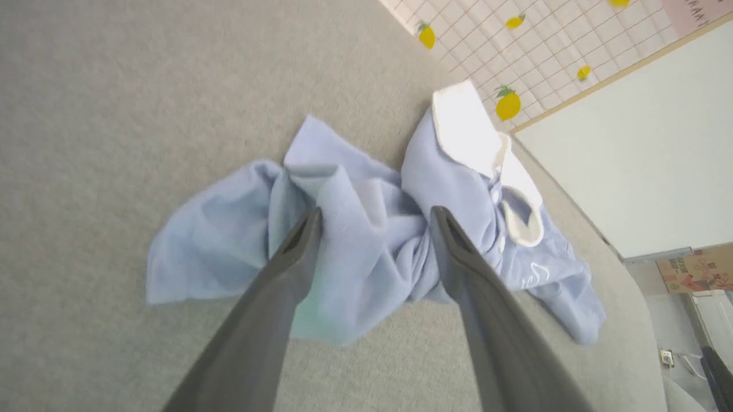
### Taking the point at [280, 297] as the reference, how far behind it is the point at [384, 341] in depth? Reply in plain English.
I'd say 11.8 cm.

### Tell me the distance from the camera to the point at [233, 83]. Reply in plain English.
It's 18.9 cm away.

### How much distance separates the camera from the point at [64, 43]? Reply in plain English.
Around 14.2 cm.

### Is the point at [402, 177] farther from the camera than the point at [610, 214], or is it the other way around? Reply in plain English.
Farther: the point at [610, 214]

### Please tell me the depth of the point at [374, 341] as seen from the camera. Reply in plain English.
Roughly 18.6 cm.

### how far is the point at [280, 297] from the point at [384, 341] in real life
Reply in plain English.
Just about 14.3 cm.

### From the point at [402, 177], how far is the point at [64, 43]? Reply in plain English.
About 22.1 cm.

